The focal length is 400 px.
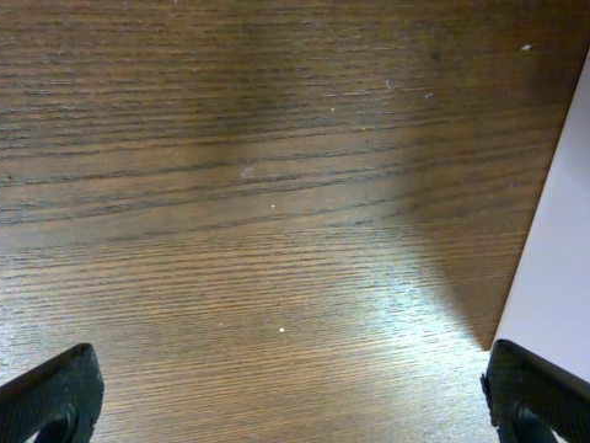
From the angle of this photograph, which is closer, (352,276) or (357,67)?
(357,67)

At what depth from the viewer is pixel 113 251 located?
0.433 ft

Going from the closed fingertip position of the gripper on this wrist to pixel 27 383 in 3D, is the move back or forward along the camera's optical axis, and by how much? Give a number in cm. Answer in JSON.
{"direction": "back", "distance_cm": 2.3}

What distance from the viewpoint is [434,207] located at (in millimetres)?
150

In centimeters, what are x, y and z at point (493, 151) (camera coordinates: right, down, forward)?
(7.3, -2.5, 14.5)

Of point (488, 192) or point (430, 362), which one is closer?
point (488, 192)

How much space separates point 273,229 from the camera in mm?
140

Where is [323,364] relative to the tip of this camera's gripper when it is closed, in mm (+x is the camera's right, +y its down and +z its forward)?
(13, 28, 77)

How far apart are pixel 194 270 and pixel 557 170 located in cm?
14.1

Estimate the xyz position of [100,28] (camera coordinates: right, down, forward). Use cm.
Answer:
(-5.2, -5.1, 10.5)

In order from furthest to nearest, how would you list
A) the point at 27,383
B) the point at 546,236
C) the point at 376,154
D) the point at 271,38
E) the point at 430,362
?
the point at 430,362
the point at 546,236
the point at 376,154
the point at 271,38
the point at 27,383

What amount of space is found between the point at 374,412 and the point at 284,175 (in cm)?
13.0

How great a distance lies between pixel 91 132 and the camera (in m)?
0.115

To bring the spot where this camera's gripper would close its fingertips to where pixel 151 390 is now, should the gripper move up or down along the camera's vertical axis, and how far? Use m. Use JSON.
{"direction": "down", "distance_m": 0.034}

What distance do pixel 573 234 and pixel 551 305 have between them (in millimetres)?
30

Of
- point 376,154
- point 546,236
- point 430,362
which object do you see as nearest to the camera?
point 376,154

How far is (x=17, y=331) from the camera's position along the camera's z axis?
5.38 inches

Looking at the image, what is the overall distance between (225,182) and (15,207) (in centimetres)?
6.3

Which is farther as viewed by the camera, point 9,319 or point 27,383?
point 9,319

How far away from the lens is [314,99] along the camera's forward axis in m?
0.124

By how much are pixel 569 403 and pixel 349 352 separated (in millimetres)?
111

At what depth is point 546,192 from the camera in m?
0.156

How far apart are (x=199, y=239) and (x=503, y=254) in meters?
0.124

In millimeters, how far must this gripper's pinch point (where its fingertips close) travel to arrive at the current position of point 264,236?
55

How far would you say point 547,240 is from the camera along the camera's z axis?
156 millimetres

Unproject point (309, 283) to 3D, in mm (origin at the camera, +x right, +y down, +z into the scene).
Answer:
(5, 24, 153)

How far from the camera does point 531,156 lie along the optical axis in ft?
0.490
